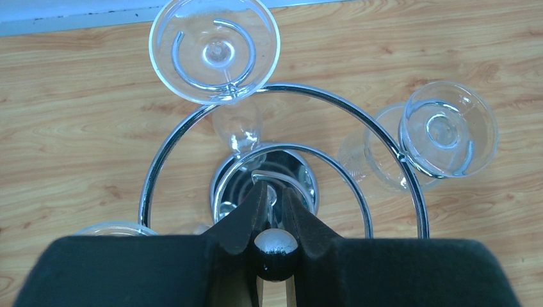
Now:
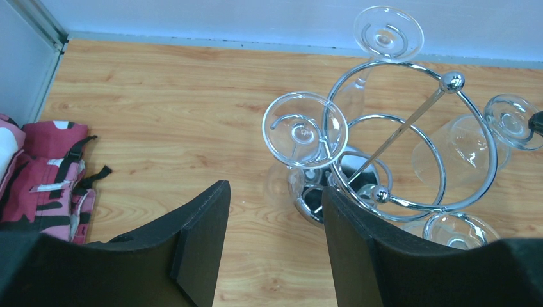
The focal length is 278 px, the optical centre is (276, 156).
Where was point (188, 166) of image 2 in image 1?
[97, 203]
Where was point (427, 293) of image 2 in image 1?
on the gripper
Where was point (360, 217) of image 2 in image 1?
on the gripper
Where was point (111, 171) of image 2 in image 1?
[1, 230]
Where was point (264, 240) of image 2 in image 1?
hidden
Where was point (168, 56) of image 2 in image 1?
[34, 52]
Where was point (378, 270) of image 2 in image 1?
on the gripper
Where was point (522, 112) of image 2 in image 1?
moved
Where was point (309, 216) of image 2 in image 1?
hidden
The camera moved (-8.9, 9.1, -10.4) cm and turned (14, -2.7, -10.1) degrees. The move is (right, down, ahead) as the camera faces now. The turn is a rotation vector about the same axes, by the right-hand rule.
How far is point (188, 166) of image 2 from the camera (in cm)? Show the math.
In image 1: (97, 203)
Lens distortion: small
With the camera's turn undone = (97, 203) rotated by (-14, 2.7, 10.1) degrees = (94, 241)
Disparity in x = 94 − 188 = -94 px
Pixels from centre = 94 − 276 = -182 px
Depth = (focal length × move right − pixels from centre × move ahead) / disparity = (278 × (-8.9) − (-182) × (-10.4)) / (-94) = (-2474.2 − 1892.8) / (-94) = -4367 / (-94) = 46.5 cm
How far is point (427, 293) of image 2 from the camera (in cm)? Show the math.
In image 1: it moves with the camera, so can't triangulate
Depth by eye ≈ 5.1 cm
